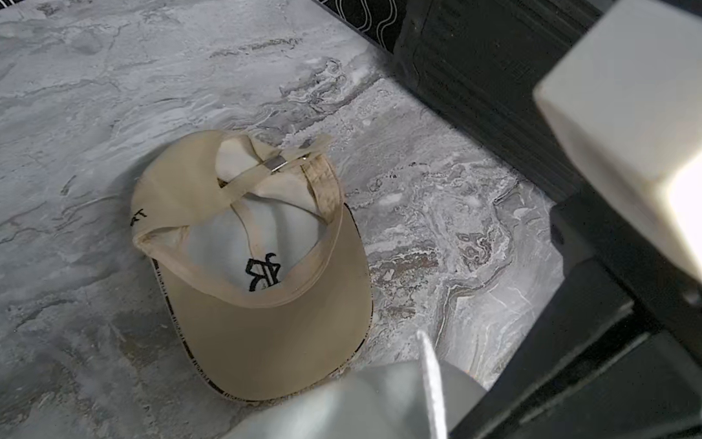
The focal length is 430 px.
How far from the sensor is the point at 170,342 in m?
0.416

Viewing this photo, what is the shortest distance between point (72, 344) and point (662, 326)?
1.442 ft

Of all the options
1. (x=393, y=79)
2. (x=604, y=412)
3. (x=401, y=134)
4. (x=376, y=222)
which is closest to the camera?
(x=604, y=412)

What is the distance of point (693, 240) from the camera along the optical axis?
2.10 inches

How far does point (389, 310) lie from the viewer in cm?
46.0

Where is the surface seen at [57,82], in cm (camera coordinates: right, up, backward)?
(-29.7, 13.2, -53.5)

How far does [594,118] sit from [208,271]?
42.4 cm

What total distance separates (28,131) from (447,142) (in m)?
0.450

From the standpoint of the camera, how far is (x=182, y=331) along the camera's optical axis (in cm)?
40.7

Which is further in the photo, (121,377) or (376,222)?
(376,222)

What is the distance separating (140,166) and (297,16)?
30.4 cm

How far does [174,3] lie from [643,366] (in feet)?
2.200

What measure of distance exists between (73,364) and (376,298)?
10.15 inches

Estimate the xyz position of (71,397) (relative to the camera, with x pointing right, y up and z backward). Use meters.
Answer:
(-0.213, -0.133, -0.388)

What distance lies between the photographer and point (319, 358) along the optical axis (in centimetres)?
41.1

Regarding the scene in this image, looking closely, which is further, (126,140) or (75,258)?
(126,140)

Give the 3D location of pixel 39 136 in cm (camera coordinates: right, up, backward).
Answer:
(-29.4, 7.4, -49.9)

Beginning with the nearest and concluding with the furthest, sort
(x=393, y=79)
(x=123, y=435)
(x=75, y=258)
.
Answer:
(x=123, y=435), (x=75, y=258), (x=393, y=79)

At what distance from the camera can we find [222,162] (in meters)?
0.475

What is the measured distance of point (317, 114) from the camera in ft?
1.887

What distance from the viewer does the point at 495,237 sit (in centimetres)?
52.6

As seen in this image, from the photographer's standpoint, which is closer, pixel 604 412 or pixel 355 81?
pixel 604 412

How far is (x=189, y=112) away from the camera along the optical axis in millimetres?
544
